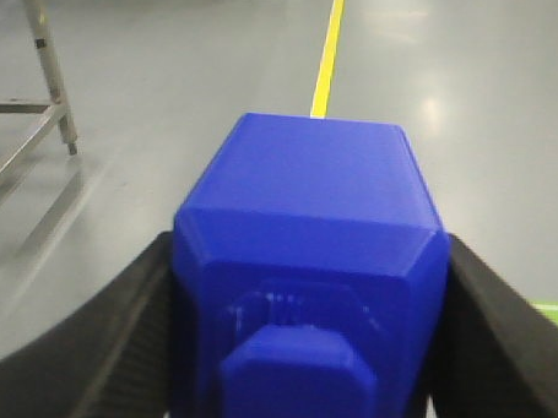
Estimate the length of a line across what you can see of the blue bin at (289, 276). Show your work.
Real size ≈ 4.4 cm
Endpoints: (175, 275), (445, 278)
Size in the image = √((445 - 175)² + (278 - 275)²) = 270 px
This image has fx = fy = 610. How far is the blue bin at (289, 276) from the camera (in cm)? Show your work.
Depth = focal length · real size / size in the image = 610 · 4.4 / 270 = 9.9 cm
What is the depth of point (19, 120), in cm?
227.9
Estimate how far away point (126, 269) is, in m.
0.10
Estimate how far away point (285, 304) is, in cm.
9.0
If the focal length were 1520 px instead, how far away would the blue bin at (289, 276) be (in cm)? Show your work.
Depth = focal length · real size / size in the image = 1520 · 4.4 / 270 = 24.8 cm
